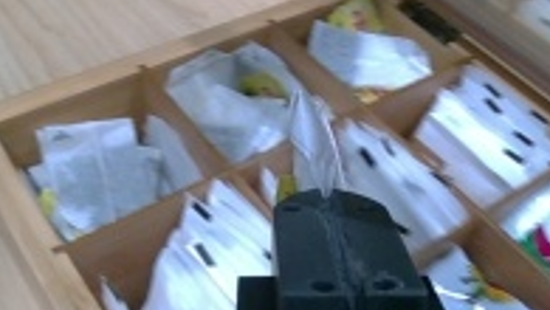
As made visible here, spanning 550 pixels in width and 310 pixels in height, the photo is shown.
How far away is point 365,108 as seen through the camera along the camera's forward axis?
0.876ft

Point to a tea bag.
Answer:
[314, 147]

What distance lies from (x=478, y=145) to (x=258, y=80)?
103mm

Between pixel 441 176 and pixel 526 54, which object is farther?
pixel 526 54

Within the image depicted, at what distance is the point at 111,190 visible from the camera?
0.792ft

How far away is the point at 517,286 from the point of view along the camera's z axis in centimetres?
22.6

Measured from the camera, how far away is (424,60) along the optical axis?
0.305 metres

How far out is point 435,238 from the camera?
0.224 meters

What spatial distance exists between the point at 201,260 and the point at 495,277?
0.112m

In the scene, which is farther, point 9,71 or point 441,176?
point 9,71

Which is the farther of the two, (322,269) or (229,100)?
(229,100)

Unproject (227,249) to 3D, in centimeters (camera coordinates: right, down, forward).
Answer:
(-1.7, 3.3, 21.2)

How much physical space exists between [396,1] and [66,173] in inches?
7.43

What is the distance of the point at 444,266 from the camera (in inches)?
8.85

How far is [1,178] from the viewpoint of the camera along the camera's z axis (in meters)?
0.223

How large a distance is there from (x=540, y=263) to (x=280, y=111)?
0.389ft

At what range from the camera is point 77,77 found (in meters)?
0.260

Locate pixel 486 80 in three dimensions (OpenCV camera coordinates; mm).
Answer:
(100, -35, 293)
